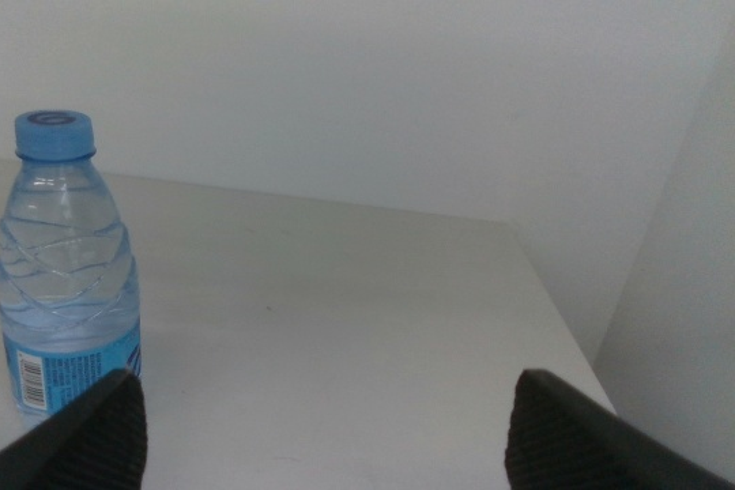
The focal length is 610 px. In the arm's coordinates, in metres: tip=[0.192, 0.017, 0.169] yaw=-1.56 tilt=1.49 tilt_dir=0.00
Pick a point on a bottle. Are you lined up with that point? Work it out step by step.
Bottle: pixel (68, 285)
Where the gripper would land if it went straight down: below the image
Gap right in the image ≈ -0.104 m
Gap up in the image ≈ 0.151 m
Image right, in the arm's axes = (cos(yaw), sin(yaw)) = (cos(-1.56), sin(-1.56)) = (0.011, -1.000)
Image up, in the arm's axes = (-sin(yaw), cos(yaw)) = (1.000, 0.011)
Move = gap right * image right + gap up * image up = -0.104 * (0.011, -1.000) + 0.151 * (1.000, 0.011) = (0.150, 0.106) m
Goal = tip + move = (0.192, 0.017) + (0.150, 0.106) = (0.342, 0.123) m
Distance to move = sqrt(0.150^2 + 0.106^2) = 0.184 m
Lined up (within 0.02 m)? 0.184 >= 0.02, so no
